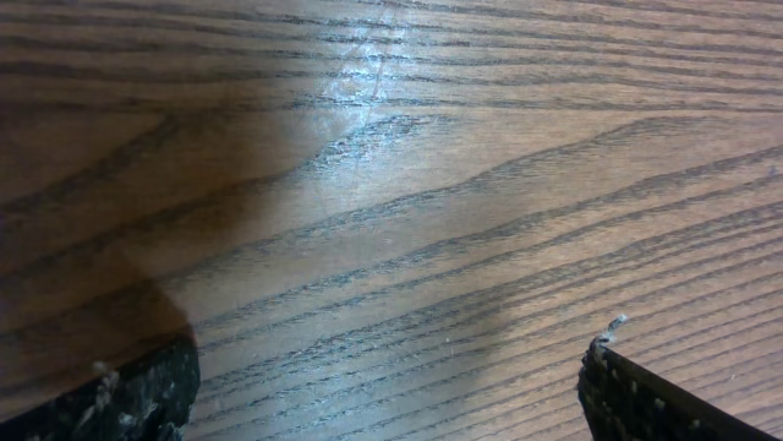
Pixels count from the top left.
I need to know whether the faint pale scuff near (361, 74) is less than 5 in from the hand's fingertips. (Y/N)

Y.

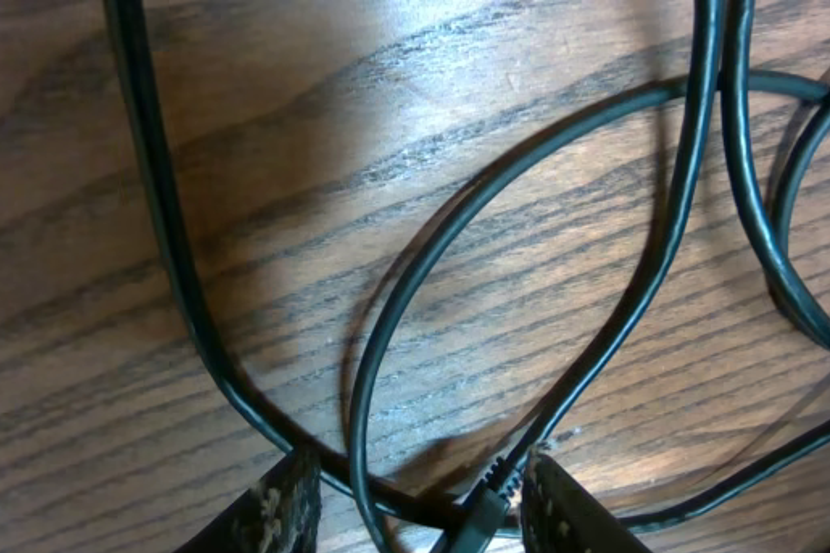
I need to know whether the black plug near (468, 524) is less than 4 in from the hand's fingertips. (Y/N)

Y.

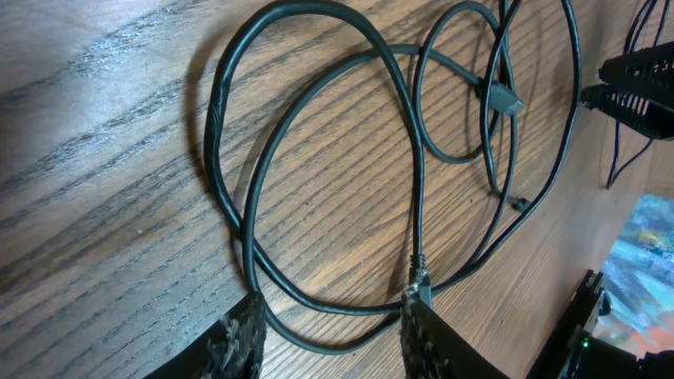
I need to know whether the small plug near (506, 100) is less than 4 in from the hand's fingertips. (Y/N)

N.

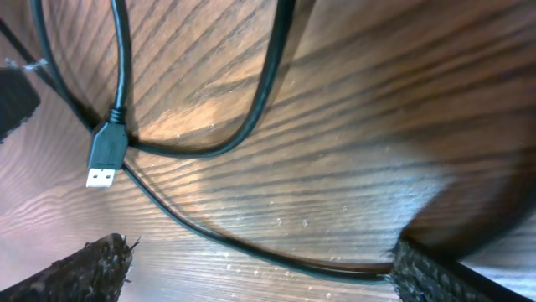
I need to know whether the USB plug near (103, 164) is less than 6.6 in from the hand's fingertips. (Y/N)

Y.

